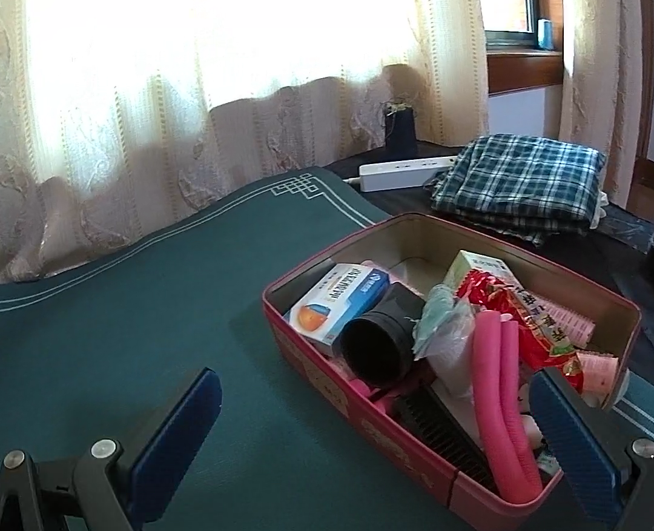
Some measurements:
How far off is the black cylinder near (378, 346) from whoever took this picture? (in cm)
24 cm
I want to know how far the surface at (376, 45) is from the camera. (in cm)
60 cm
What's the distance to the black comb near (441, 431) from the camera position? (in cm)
20 cm
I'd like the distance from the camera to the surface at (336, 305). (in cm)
28 cm
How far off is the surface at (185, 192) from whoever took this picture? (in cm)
55 cm
